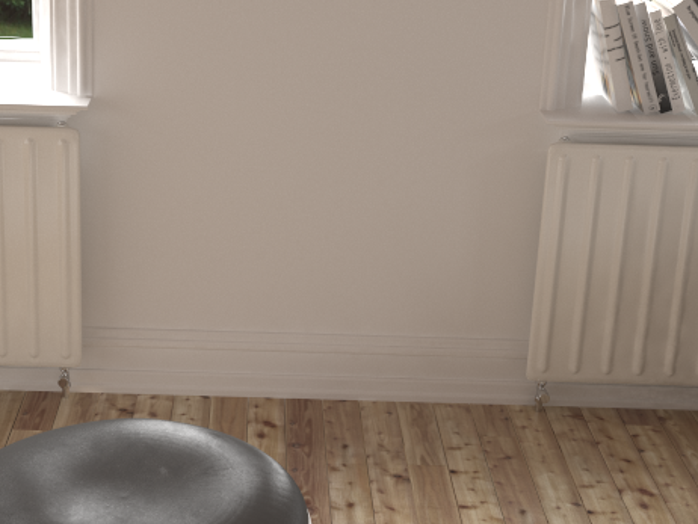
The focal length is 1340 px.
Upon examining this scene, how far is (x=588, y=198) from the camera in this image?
278cm

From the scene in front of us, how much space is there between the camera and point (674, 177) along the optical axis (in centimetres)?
278

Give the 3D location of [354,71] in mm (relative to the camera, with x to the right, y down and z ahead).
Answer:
(11, -391, 2736)

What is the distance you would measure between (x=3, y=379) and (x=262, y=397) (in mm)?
568

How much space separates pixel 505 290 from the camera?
9.62 ft

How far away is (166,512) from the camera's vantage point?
174 cm

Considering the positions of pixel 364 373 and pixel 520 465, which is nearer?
pixel 520 465

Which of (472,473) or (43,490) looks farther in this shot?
(472,473)

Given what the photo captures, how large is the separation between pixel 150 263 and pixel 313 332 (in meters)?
0.39

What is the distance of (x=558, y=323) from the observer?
9.45ft

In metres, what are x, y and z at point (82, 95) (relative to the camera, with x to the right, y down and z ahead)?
(-0.55, -0.34, 2.71)

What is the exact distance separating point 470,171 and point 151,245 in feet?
2.28

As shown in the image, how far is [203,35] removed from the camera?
2.69 metres

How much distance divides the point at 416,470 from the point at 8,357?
0.89m

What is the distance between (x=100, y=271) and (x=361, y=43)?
74 centimetres

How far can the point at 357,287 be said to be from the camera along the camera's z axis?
291 centimetres

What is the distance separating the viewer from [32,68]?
2868 mm

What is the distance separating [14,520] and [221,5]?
1303mm

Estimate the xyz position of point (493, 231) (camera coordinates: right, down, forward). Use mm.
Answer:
(306, -66, 2879)

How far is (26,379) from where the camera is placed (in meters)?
2.93

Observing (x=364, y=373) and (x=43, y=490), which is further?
(x=364, y=373)

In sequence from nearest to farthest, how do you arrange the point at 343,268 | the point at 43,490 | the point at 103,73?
the point at 43,490, the point at 103,73, the point at 343,268

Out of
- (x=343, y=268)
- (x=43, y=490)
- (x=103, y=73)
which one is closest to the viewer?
(x=43, y=490)
